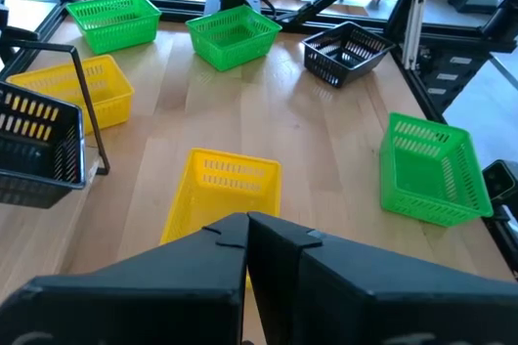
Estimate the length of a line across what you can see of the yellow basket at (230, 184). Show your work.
Actual size: about 12.0 cm
Edges: (174, 195), (280, 210)
Size in the image = sqrt((280 - 174)^2 + (210 - 195)^2) = 107 px
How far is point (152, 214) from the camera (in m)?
0.39
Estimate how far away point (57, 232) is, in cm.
32.0
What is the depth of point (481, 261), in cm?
40.5
